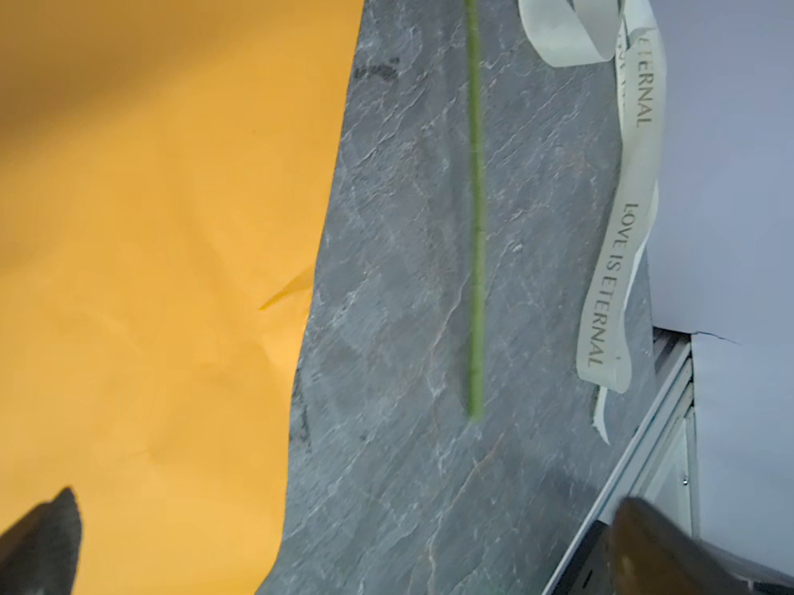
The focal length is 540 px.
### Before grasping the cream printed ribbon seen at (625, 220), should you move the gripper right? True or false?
True.

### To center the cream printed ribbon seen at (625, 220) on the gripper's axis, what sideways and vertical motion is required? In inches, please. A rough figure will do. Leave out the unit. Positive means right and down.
[8, 3]

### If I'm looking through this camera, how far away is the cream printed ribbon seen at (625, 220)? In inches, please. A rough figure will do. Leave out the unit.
15

